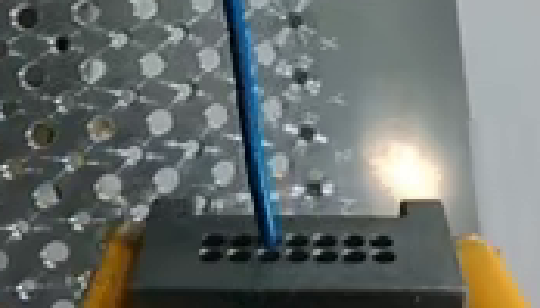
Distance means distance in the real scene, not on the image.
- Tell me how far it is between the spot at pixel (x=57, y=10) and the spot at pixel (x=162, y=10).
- 1.4 inches
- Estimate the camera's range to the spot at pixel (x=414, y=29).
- 13.2 inches
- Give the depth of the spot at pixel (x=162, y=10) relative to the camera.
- 12.6 inches
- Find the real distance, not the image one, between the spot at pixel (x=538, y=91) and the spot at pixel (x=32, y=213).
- 7.5 inches
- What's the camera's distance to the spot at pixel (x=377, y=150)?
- 13.1 inches
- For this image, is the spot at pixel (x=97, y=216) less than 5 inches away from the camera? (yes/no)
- no
